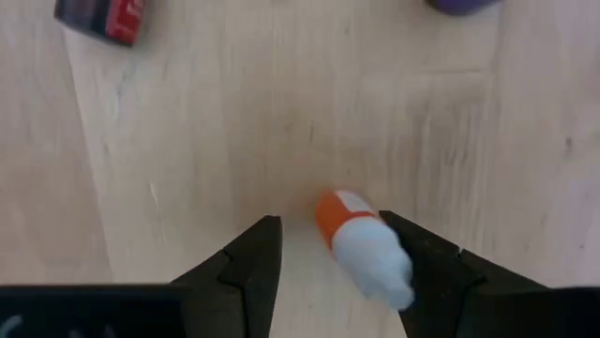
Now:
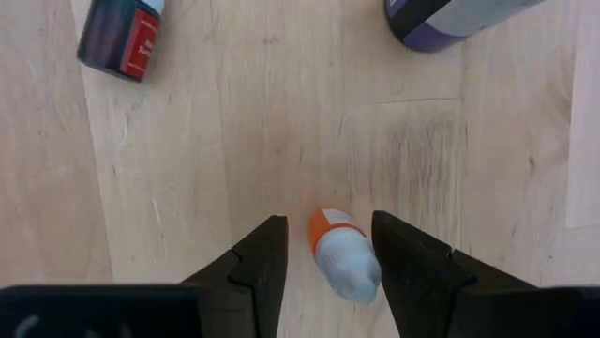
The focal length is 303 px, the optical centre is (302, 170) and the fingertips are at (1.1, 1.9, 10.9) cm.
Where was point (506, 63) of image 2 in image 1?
[550, 27]
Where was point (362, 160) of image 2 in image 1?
[379, 138]
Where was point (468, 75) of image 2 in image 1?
[504, 42]
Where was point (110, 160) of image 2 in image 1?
[101, 136]
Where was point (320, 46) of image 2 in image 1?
[335, 8]
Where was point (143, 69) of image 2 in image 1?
[134, 33]
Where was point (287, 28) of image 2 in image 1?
out of view
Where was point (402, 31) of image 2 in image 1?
out of view
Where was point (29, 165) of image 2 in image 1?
[12, 142]
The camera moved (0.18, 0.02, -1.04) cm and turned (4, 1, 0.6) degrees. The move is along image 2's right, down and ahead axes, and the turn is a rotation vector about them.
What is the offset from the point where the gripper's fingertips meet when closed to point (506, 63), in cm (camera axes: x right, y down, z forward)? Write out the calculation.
In image 1: (550, 27)
Lens distortion: small
Corrected for the turn = (550, 27) rotated by (-4, -1, -0.6) degrees = (533, 51)
Disparity in x = 533 - 506 = 27 px
Pixels from centre = 533 - 302 = 231 px
Depth = (focal length * move right - pixels from centre * move ahead) / disparity = (303 * 0.18 - 231 * (-1.04)) / 27 = (54.54 - (-240.24)) / 27 = 294.78 / 27 = 10.9 cm
Right of the camera = (x - centre x) * depth / focal length = (506 - 302) * 10.9 / 303 = 7.3 cm
Down from the camera = (y - centre y) * depth / focal length = (63 - 170) * 10.9 / 303 = -3.8 cm
From the fingertips = (right, down, depth) - fingertips = (7.3, -3.8, 10.9) - (1.1, 1.9, 10.9) = (6.2, -5.7, 0.0) cm
Between the fingers? no
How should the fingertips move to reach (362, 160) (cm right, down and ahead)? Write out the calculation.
In image 1: (379, 138)
Lens distortion: small
Corrected for the turn = (379, 138) rotated by (-4, -1, -0.6) degrees = (373, 159)
Disparity in x = 373 - 362 = 11 px
Pixels from centre = 373 - 302 = 71 px
Depth = (focal length * move right - pixels from centre * move ahead) / disparity = (303 * 0.18 - 71 * (-1.04)) / 11 = (54.54 - (-73.84)) / 11 = 128.38 / 11 = 11.7 cm
Right of the camera = (x - centre x) * depth / focal length = (362 - 302) * 11.7 / 303 = 2.3 cm
Down from the camera = (y - centre y) * depth / focal length = (160 - 170) * 11.7 / 303 = -0.4 cm
From the fingertips = (right, down, depth) - fingertips = (2.3, -0.4, 11.7) - (1.1, 1.9, 10.9) = (1.2, -2.3, 0.8) cm
Between the fingers? no
